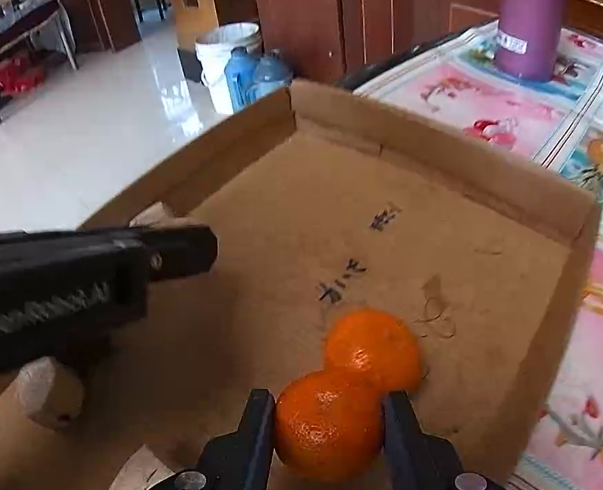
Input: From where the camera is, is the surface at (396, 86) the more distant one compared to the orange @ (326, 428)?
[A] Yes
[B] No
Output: A
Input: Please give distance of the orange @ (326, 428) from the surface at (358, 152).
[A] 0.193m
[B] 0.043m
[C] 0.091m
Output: A
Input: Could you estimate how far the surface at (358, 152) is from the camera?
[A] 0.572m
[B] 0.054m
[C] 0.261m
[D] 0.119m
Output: C
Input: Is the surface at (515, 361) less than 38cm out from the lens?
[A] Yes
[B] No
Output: A
